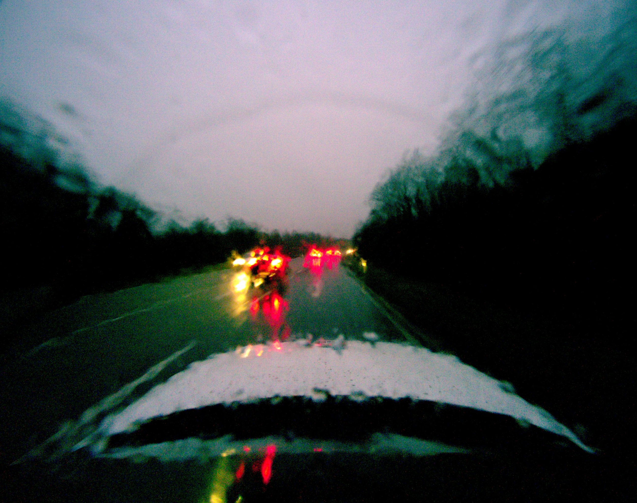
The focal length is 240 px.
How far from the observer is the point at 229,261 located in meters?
35.0

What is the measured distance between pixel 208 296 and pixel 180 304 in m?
1.76

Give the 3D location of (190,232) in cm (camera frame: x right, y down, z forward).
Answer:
(-1667, -215, 3005)

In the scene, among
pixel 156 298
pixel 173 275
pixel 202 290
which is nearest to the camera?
pixel 156 298

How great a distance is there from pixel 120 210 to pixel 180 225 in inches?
354

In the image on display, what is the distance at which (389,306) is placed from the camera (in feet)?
22.2

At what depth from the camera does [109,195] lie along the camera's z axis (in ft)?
100.0

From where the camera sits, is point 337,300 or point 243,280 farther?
point 243,280

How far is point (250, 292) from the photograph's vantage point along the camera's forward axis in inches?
361

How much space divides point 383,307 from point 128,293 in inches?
375

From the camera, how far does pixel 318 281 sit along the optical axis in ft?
40.1

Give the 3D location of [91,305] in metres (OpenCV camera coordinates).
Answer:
(-7.13, 1.70, 7.36)

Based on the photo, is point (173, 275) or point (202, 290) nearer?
point (202, 290)

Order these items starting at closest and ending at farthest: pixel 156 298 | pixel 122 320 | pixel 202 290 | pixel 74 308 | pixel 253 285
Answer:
1. pixel 122 320
2. pixel 74 308
3. pixel 156 298
4. pixel 202 290
5. pixel 253 285

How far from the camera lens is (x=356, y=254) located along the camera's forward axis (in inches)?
642

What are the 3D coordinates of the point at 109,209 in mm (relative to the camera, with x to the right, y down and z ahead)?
(-27453, -5108, 30692)

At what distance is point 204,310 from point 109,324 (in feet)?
6.22

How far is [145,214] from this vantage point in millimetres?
33088

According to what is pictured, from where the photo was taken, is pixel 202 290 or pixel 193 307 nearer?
pixel 193 307

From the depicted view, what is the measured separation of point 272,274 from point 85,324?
274 inches

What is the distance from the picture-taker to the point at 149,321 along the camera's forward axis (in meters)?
5.48

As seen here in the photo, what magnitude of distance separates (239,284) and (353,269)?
10203 millimetres

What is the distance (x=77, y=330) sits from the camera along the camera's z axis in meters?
4.94
